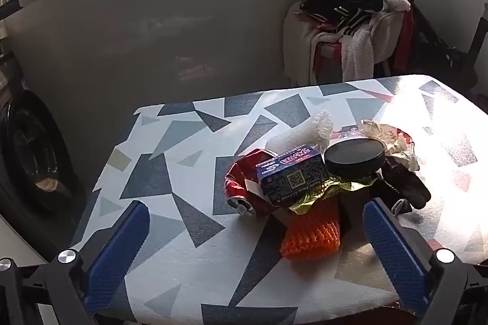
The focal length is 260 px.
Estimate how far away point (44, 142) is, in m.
0.82
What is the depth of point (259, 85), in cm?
151.7
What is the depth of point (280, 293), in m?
0.28
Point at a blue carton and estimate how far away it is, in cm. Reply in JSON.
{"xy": [287, 176], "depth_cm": 31.8}
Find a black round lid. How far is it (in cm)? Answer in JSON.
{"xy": [356, 158], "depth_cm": 33.7}
